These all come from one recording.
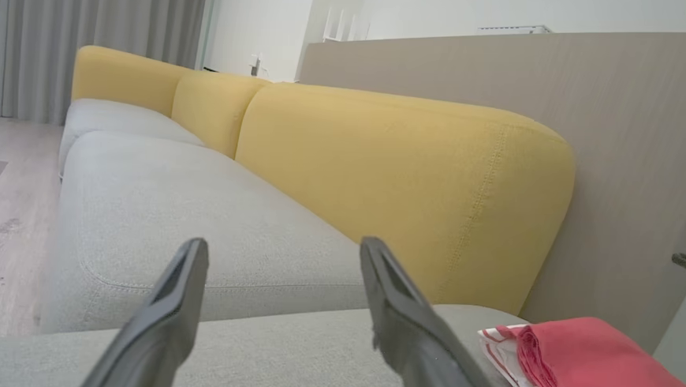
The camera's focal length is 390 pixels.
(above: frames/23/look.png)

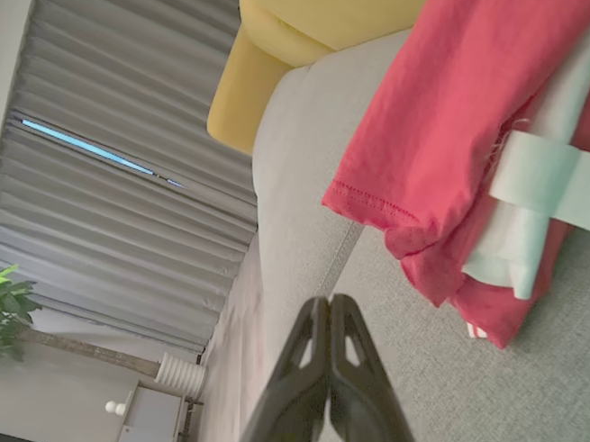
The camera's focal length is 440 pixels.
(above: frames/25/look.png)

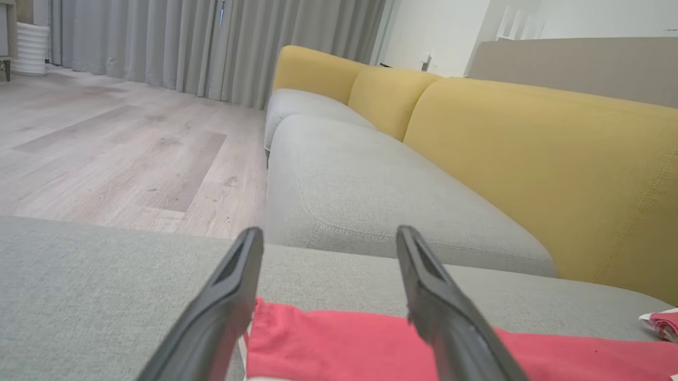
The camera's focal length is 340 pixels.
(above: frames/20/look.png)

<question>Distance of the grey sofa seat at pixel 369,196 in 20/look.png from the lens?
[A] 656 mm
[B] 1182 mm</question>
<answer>[A]</answer>
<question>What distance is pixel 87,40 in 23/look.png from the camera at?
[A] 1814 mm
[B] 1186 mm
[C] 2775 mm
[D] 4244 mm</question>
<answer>[C]</answer>
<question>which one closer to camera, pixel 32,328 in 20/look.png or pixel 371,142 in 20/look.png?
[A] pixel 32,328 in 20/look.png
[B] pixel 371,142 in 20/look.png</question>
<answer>[A]</answer>
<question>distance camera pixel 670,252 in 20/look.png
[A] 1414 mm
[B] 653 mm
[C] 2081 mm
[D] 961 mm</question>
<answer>[B]</answer>
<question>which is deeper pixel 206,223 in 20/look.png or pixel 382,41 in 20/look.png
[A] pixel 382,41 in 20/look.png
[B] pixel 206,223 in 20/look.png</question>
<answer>[A]</answer>
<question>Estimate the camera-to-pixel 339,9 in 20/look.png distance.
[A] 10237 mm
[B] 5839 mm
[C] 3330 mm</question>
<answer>[C]</answer>
